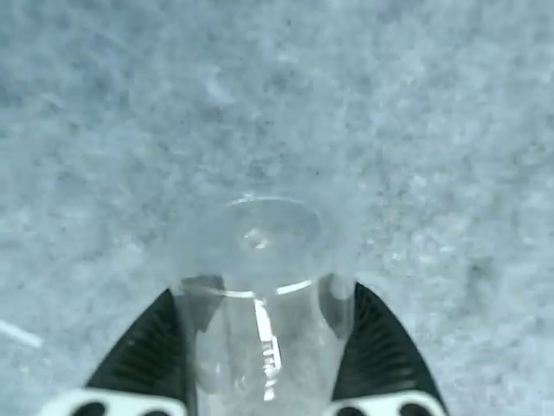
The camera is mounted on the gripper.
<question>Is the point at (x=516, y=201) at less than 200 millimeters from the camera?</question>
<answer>Yep.</answer>
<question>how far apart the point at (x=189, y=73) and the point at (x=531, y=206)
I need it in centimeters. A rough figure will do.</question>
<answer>11</answer>
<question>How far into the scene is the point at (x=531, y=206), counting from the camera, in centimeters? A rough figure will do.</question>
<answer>12</answer>
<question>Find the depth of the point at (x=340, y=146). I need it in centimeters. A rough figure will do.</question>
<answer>11</answer>
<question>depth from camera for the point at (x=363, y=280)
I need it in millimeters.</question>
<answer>133</answer>
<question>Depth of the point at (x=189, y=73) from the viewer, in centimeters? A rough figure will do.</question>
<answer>11</answer>
